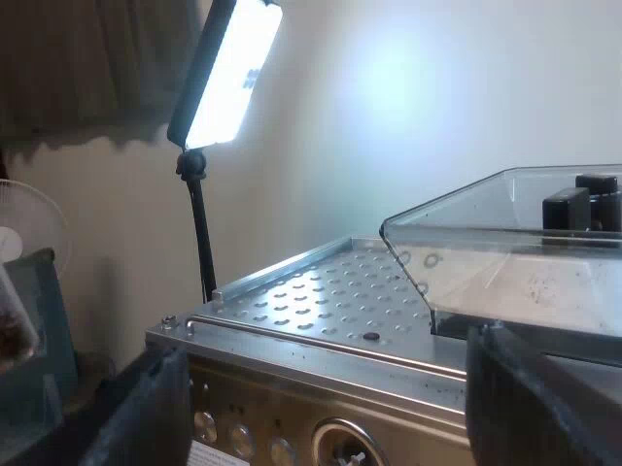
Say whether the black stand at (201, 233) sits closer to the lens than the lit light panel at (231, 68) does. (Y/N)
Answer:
N.
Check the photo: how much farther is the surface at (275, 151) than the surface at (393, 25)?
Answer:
0.216 m.
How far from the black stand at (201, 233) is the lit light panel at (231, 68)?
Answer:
0.353 m.
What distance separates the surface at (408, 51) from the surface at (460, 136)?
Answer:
0.189 m.
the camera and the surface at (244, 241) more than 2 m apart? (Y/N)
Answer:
N.
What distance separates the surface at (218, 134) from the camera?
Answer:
0.962 m.
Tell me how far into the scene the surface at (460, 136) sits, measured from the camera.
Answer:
1.140 m.
